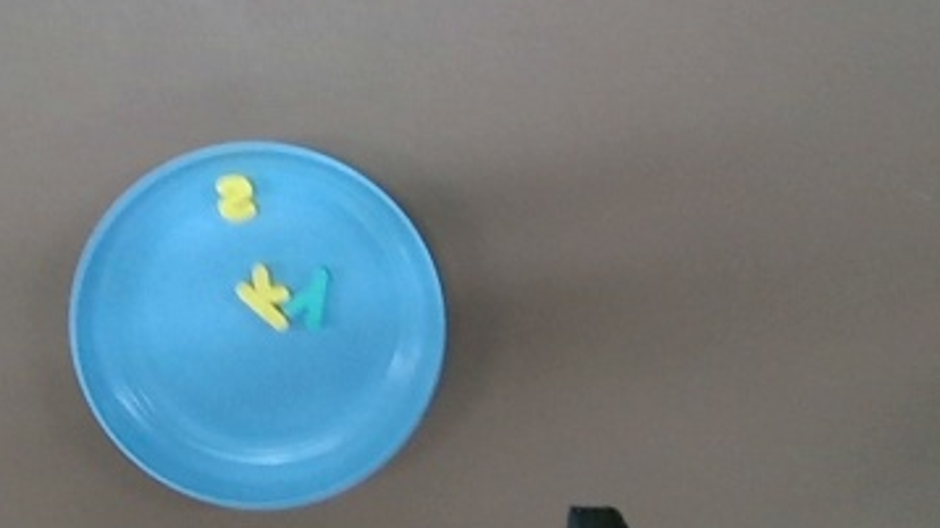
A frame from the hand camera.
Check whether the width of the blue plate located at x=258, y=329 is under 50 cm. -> Yep
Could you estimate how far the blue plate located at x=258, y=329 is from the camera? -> Roughly 556 mm.
